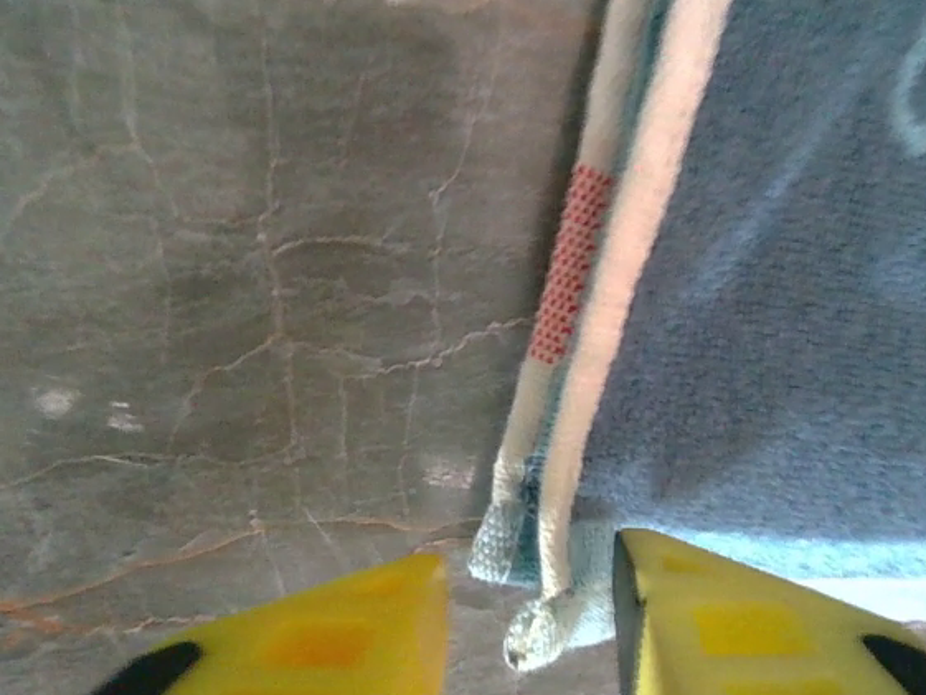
How much up or down, in end-effector terms, separates the jaws' aim from the towel at 801,385? Tell me briefly. Answer: Moving 1.5 cm up aligns it.
Measure the sideways offset of the towel at 801,385 from the jaws. Tell me briefly. Answer: I'd say 4.6 cm to the right.
How much farther forward along the approach axis is the towel at 801,385 than the fingertips? Tell me briefly. Answer: The towel at 801,385: 2.6 cm.
